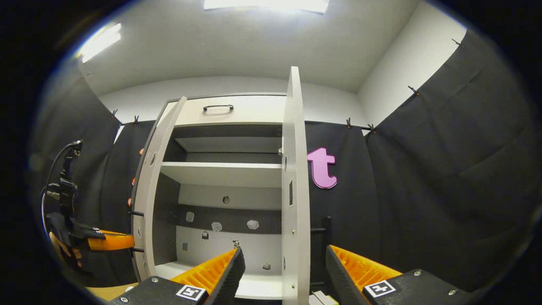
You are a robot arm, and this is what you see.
depth reading for point (274, 99):
482 millimetres
relative depth point (399, 210) wrt point (420, 189):
85 millimetres
camera range to point (248, 216):
605 millimetres
